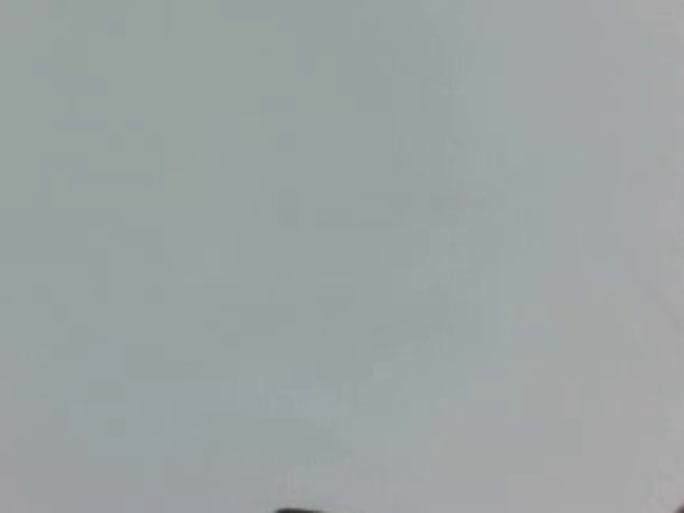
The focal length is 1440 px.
Query: depth from camera for point x=623, y=445
Measure in inches.
Result: 25.3 in.
Query: i need the depth for point x=618, y=507
Measure in inches.
Result: 25.6 in.
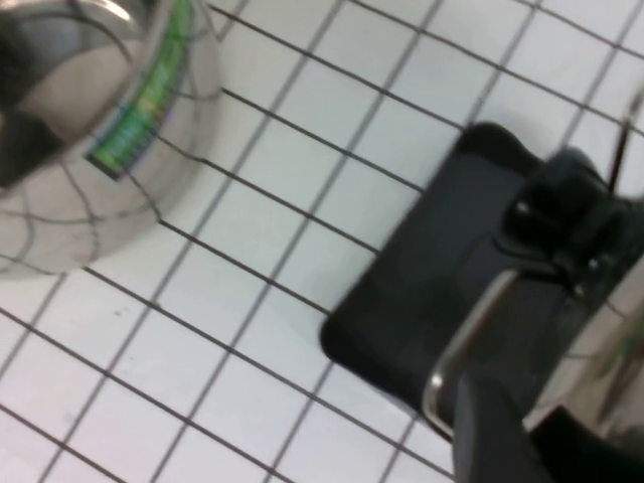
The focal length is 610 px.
Query: depth from camera for point x=59, y=49
Measure in inches.
Result: 13.9 in.
Query: i need the depth for point x=150, y=96
Measure in inches.
Result: 9.2 in.
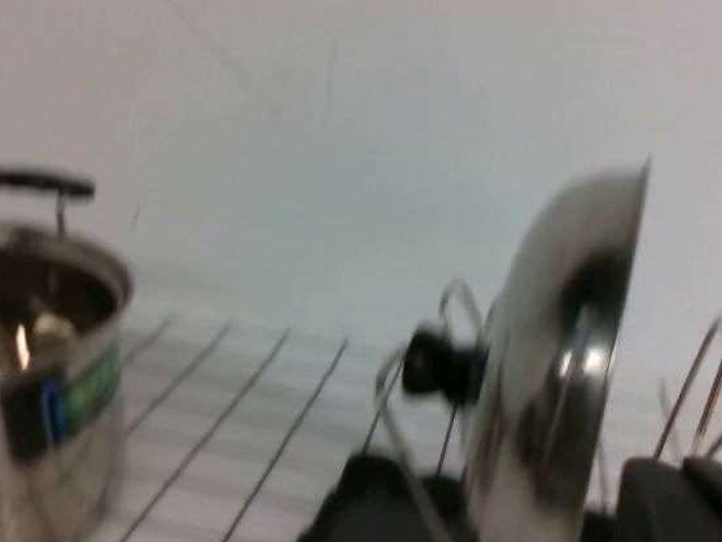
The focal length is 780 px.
Query: depth from camera for point x=668, y=414
Measure in inches.
Result: 23.9 in.
Query: i need the depth for point x=223, y=191
Measure in inches.
Result: 23.6 in.
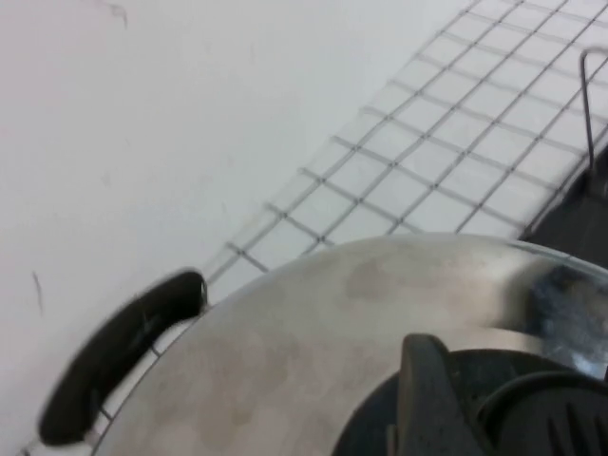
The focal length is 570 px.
Query: depth from camera for point x=279, y=230
Measure in inches.
Result: 18.3 in.
Query: i need the depth for point x=437, y=358
Measure in inches.
Result: 3.9 in.
